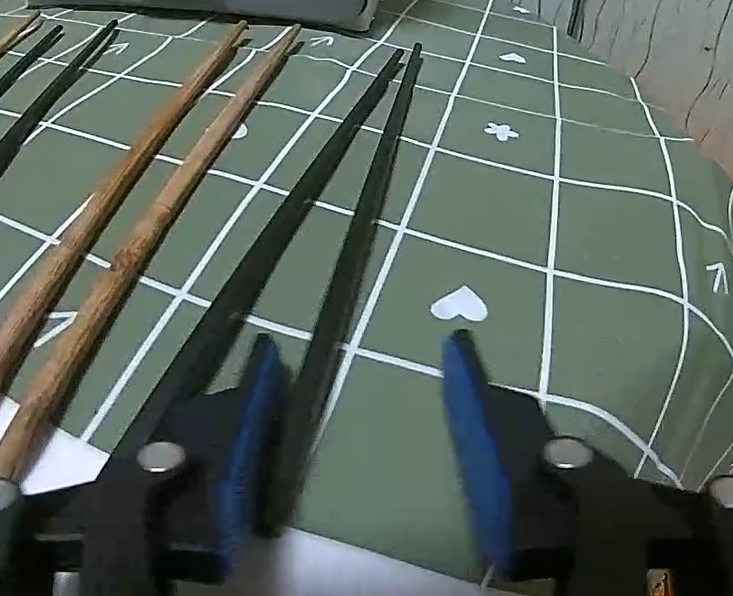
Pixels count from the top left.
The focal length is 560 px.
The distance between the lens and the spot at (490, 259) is 17 cm.
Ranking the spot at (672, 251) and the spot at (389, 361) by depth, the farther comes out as the spot at (672, 251).
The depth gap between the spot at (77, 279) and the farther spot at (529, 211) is 4 cm.
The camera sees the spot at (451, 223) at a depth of 18 cm.
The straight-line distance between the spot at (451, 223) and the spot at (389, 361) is 6 cm.
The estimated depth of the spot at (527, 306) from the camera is 16 cm.
